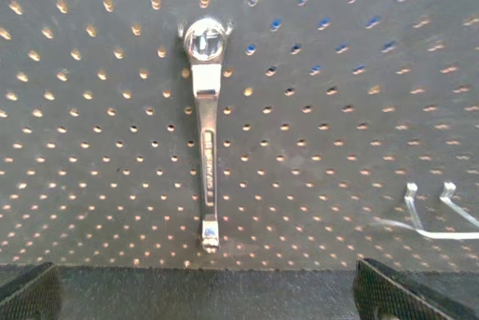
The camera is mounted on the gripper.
Which side of the pegboard at pixel 48,140 do I nudge, right or left, so it ends up farther from the middle of the image? right
Which way, right or left in the camera's view, would the triangular hook at pixel 435,215 move if kicked on the side turned toward the silver wrench at pixel 206,140? right
If the photo were cut along a vertical line running between the silver wrench at pixel 206,140 and the triangular hook at pixel 435,215, which piece would hold the silver wrench at pixel 206,140, the left or right one? left
